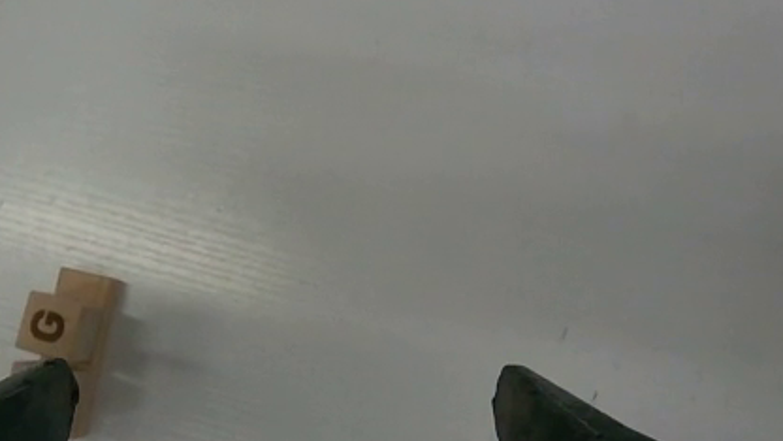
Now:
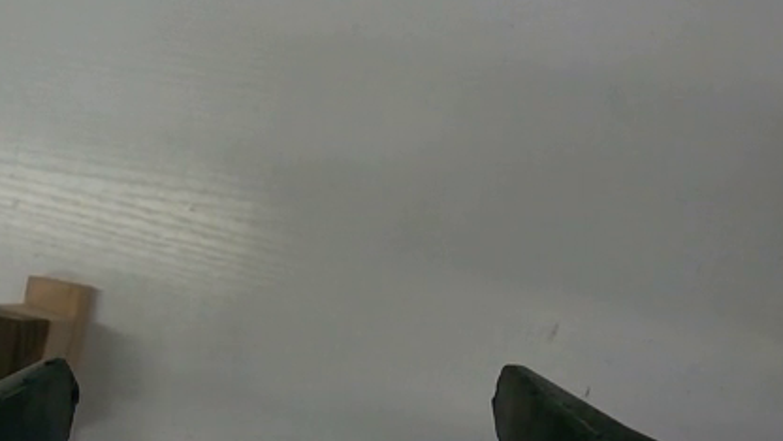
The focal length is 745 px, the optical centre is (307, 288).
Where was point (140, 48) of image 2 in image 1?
[175, 57]
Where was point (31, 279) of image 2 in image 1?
[62, 271]
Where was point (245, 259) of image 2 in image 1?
[267, 258]
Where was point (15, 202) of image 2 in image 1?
[51, 199]
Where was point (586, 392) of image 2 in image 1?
[593, 396]
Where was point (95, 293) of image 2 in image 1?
[122, 285]
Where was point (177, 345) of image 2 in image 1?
[199, 339]
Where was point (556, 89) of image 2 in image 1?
[568, 105]
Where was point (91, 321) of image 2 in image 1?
[117, 312]
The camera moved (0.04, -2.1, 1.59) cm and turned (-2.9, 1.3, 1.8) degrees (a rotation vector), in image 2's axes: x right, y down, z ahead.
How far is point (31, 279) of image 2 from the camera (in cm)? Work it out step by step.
In image 1: (62, 271)
Lens distortion: small
Without the rotation = (62, 271) rotated by (2.9, -1.3, -1.8) degrees = (42, 241)
Parallax in y = 241 - 279 = -38 px
Pixels from centre = 241 - 288 = -47 px
Depth = (focal length * move down - pixels from centre * move ahead) / parallax = (745 * (-2.1) - (-47) * 1.59) / (-38) = (-1564.5 - (-74.73)) / (-38) = -1489.77 / (-38) = 39.2 cm
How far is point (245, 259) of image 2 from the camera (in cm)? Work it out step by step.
In image 1: (267, 258)
Lens distortion: small
Without the rotation = (267, 258) rotated by (2.9, -1.3, -1.8) degrees = (248, 222)
Parallax in y = 222 - 259 = -37 px
Pixels from centre = 222 - 288 = -66 px
Depth = (focal length * move down - pixels from centre * move ahead) / parallax = (745 * (-2.1) - (-66) * 1.59) / (-37) = (-1564.5 - (-104.94)) / (-37) = -1459.56 / (-37) = 39.4 cm
